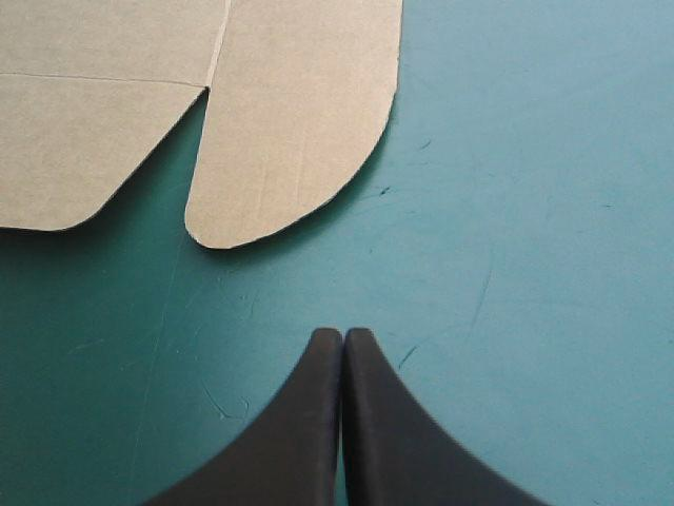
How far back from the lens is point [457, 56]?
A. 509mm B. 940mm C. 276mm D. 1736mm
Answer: C
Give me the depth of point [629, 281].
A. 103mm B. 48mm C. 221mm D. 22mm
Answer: C
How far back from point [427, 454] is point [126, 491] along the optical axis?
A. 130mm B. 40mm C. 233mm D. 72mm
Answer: A
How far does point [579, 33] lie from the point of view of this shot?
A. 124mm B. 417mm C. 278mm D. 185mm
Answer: C
